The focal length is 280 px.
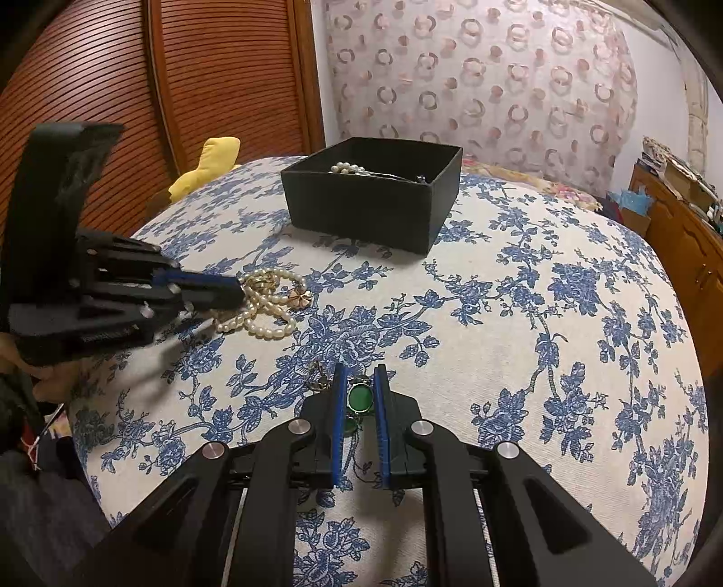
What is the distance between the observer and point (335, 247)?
0.720ft

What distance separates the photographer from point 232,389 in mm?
136

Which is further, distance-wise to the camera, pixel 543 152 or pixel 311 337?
pixel 543 152

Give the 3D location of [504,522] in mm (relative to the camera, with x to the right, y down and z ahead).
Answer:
(35, 53, 45)

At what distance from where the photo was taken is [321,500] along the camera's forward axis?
9.6 cm

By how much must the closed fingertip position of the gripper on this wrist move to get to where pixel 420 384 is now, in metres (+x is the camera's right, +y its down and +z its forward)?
(0.029, 0.003, 0.003)

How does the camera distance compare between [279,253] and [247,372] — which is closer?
[247,372]

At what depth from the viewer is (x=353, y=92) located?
1740mm

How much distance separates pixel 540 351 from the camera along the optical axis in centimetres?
13.6

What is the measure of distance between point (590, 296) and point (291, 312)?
0.733 feet

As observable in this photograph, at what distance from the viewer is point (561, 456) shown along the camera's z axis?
3.63 inches

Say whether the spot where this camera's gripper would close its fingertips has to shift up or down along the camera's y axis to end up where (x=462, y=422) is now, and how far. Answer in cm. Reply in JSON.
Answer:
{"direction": "down", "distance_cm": 1.8}

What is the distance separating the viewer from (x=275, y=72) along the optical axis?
33.68 inches

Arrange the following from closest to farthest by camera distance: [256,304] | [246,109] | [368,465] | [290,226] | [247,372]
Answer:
1. [368,465]
2. [247,372]
3. [256,304]
4. [290,226]
5. [246,109]

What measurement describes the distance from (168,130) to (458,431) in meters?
1.015

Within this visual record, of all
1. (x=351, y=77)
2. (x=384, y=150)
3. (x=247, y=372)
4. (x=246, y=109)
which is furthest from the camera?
(x=351, y=77)

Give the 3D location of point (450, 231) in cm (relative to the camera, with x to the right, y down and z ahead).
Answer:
(7.8, -6.3, 22.7)

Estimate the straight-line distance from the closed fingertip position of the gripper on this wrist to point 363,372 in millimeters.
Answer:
11

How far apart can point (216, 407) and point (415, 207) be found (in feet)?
0.571

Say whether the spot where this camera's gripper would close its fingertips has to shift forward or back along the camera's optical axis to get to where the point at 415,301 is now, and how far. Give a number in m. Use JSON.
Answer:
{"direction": "forward", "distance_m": 0.043}

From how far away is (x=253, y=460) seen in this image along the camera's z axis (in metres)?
0.069

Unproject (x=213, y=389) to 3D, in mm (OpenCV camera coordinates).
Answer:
(-82, 48, 136)

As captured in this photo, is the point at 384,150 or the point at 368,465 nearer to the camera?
the point at 368,465

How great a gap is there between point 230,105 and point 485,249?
3.515 ft

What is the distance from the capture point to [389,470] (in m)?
0.067

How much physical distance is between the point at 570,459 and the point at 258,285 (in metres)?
0.215

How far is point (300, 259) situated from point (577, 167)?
214.7 cm
